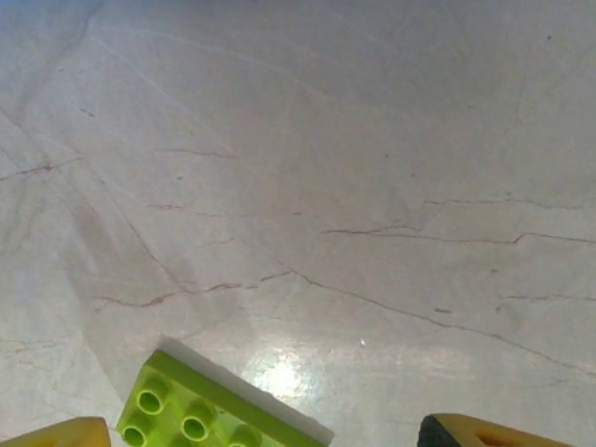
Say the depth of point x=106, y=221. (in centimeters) Approximately 16.8 cm.
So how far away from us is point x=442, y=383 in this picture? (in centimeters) The depth is 15.9 cm.
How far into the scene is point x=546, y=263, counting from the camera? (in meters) Maybe 0.144 m.
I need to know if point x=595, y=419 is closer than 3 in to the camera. no
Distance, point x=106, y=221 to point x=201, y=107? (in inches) Around 1.9 in.
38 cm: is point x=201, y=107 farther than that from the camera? no
